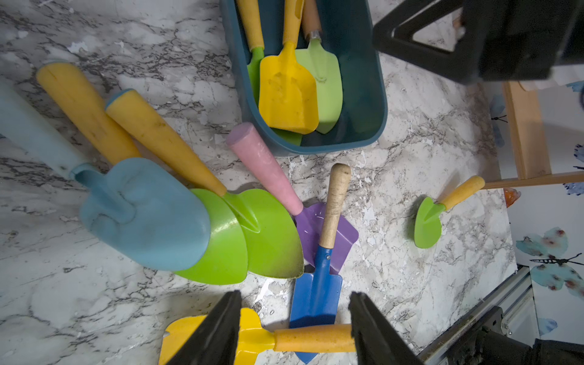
How far forward is the blue shovel @ [317, 288], measured from the fingertips along where the gripper points? Answer in centimeters. about 10 centimetres
The purple shovel @ [246, 143] — how far ahead of the fingertips along the approach axis? Answer in centimeters. about 9 centimetres
would 40 centimetres of forward travel leave the gripper short of the yellow plastic shovel @ [289, 103] no
Gripper pointing at the yellow plastic shovel @ [289, 103] with under 5 centimetres of offset from its axis? no
what's the side-to-side gap from the fingers to the blue shovel @ [317, 288]
Answer in centimeters. right by 3 centimetres
